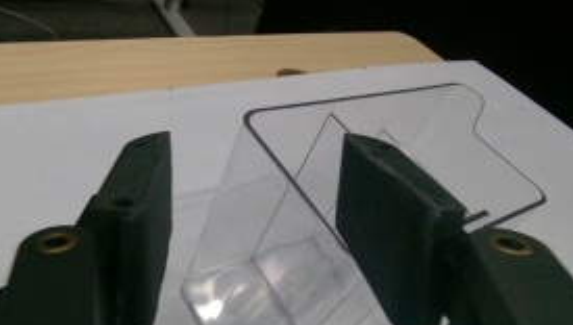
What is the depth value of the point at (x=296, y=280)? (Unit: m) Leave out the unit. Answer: 0.141
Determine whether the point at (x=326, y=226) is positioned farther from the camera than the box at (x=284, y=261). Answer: No
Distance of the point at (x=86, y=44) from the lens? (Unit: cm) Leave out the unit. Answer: 34.7
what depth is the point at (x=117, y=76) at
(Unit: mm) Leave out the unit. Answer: 330
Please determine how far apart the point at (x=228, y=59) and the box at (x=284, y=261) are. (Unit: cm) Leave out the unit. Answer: 29.4
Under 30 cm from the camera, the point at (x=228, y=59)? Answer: No
